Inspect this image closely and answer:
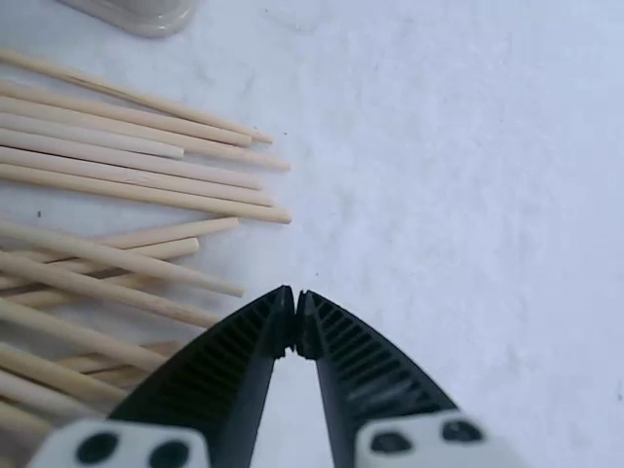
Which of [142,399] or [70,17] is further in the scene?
[70,17]

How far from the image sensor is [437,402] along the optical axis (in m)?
0.086

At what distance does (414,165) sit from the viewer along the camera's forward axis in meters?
0.193

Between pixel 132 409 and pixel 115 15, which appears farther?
pixel 115 15

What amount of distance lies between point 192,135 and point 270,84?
1.62 inches

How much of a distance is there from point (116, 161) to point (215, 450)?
0.109 meters

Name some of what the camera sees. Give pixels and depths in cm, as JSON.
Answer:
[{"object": "chopsticks", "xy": [117, 166], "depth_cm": 15.0}]

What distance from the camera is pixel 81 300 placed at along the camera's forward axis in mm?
138

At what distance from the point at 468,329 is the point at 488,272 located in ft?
0.090

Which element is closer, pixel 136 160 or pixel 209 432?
pixel 209 432

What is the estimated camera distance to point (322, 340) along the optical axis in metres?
0.108

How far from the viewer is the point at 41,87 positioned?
0.150m

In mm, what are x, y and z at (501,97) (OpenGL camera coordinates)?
(89, 68, -219)

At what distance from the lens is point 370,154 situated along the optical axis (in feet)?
0.613

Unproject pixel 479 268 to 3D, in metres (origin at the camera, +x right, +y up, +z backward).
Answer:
(0.068, -0.015, -0.191)

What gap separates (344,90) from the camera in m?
0.190

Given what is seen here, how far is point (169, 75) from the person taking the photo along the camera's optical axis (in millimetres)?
167

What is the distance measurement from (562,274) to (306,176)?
12.7 cm
